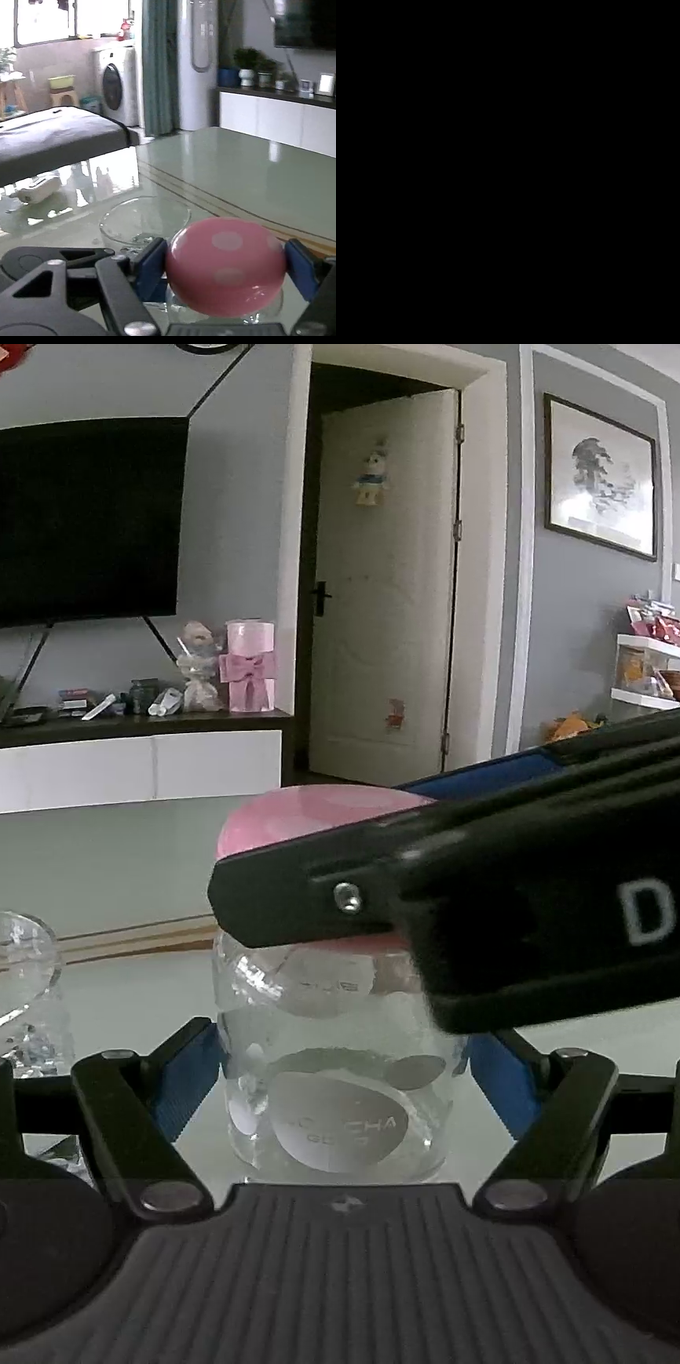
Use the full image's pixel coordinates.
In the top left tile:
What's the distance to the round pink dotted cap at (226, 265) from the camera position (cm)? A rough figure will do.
Approx. 11 cm

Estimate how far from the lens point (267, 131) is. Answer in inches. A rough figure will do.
Approx. 78 in

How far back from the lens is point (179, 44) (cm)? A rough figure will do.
Approx. 260 cm

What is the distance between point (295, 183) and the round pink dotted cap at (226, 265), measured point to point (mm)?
Approx. 482 mm

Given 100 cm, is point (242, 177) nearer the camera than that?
Yep

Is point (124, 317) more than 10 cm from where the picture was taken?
Nope

